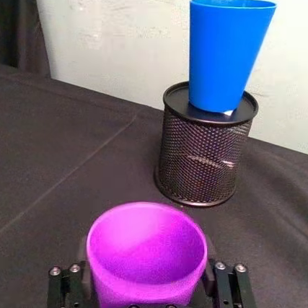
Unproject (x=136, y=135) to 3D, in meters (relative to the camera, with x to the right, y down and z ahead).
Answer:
(-0.024, -0.026, 0.389)

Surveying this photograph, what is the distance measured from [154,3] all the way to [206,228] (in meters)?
0.562

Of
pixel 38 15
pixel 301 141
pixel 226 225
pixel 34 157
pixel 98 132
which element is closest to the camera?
pixel 226 225

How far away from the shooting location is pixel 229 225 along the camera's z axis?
274 mm

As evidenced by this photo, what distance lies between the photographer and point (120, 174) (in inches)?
12.66

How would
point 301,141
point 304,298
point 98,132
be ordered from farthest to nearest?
point 301,141 > point 98,132 > point 304,298

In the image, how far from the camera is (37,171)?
1.027 feet

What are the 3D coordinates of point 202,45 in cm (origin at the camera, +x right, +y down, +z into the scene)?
(3.6, -8.2, 21.9)

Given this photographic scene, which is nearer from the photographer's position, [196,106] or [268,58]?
[196,106]

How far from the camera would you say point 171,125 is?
25.6 centimetres

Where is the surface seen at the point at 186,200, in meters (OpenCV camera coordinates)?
(0.032, 0.047, 0.288)

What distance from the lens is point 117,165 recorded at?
13.12 inches

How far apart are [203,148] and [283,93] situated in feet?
1.450

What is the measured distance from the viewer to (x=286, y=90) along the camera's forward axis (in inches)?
23.89

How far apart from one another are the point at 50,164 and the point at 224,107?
0.668 ft

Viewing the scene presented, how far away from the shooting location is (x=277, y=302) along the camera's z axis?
0.219m

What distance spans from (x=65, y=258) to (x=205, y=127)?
0.158 metres

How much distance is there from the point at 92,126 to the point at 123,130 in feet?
0.146

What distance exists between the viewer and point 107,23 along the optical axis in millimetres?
735

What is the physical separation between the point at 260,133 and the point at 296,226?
0.432 m

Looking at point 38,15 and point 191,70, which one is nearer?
point 191,70

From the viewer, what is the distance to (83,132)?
387mm

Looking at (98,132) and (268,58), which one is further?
(268,58)
